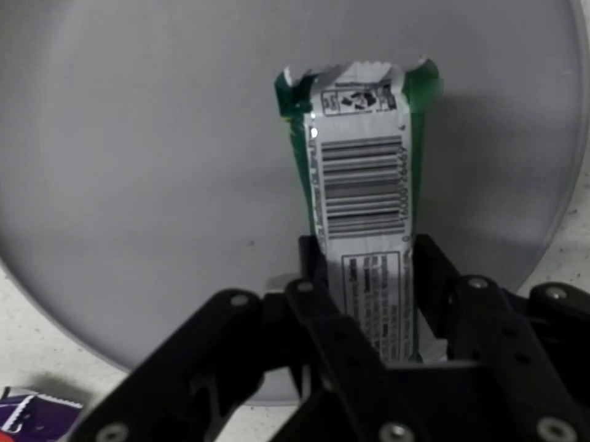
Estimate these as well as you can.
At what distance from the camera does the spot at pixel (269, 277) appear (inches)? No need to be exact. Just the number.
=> 9
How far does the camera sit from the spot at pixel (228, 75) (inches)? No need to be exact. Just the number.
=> 7
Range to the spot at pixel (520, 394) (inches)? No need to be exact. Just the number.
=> 3
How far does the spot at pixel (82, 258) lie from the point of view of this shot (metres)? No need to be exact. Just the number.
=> 0.22
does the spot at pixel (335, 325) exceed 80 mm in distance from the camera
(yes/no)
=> yes
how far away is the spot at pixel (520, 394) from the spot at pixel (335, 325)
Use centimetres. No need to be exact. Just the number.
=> 4
